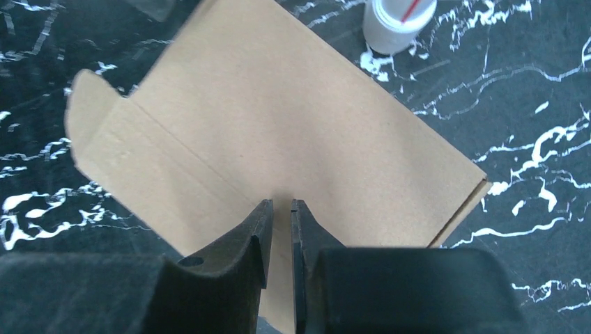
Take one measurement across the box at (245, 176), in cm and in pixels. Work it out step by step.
Real span ≈ 13.6 cm
Endpoints: (182, 254), (343, 57)
Apparent span = √((343 − 182)² + (254 − 57)²) = 254 px
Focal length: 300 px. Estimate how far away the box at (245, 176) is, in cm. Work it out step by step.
Distance from the camera = focal length × real span / apparent span = 300 × 13.6 / 254 = 16.1 cm
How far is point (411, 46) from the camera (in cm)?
20.5
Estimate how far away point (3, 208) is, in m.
0.238
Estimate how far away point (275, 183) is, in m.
0.158
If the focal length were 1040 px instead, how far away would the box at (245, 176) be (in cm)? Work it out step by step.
Distance from the camera = focal length × real span / apparent span = 1040 × 13.6 / 254 = 55.7 cm
